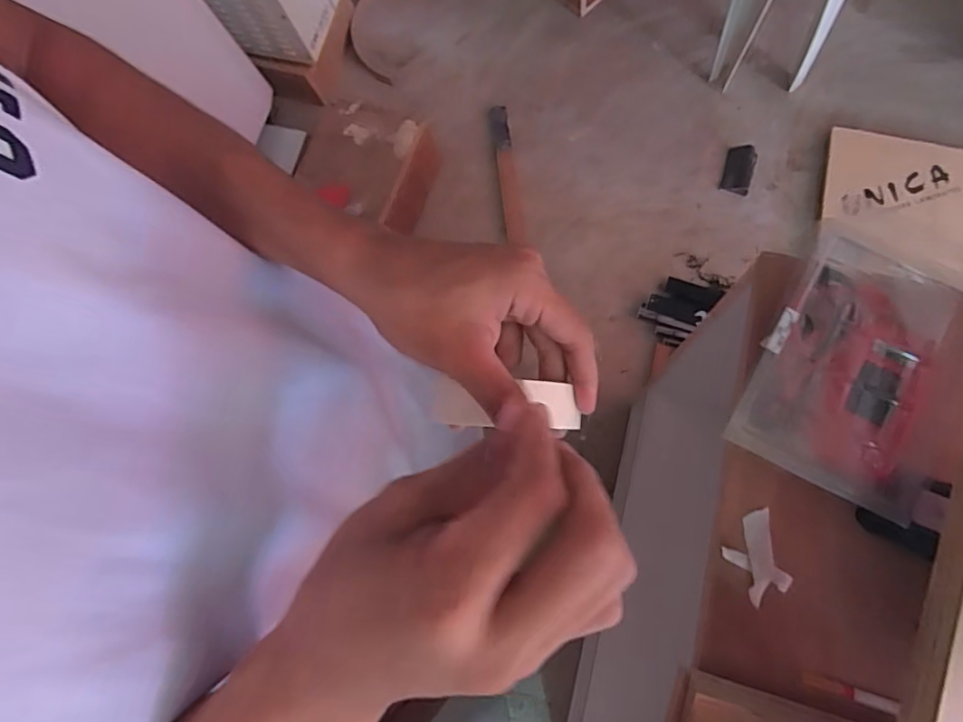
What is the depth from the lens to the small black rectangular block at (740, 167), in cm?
153.3
